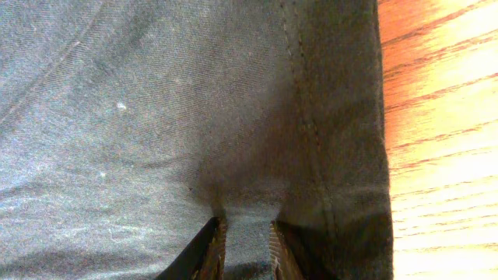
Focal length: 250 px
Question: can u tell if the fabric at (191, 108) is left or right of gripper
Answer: left

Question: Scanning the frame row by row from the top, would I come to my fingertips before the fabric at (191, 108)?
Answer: no

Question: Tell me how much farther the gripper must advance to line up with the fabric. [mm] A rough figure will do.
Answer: 6

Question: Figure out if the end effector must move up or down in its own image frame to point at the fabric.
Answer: up

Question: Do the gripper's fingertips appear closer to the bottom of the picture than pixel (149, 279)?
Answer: no

